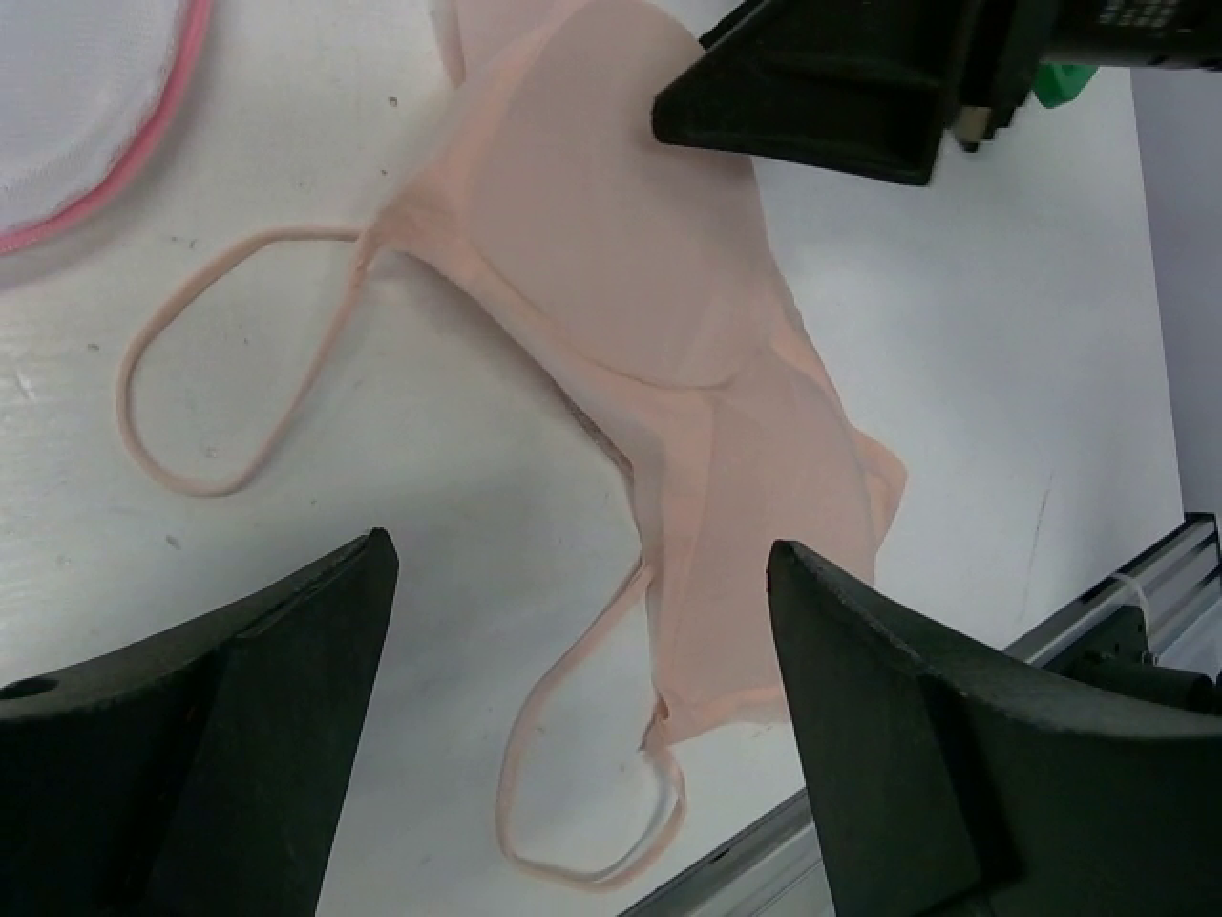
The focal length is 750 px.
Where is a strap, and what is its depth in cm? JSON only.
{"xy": [291, 234], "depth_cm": 20.7}
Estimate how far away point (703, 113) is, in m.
0.21
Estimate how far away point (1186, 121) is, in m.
0.58
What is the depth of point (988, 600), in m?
0.41
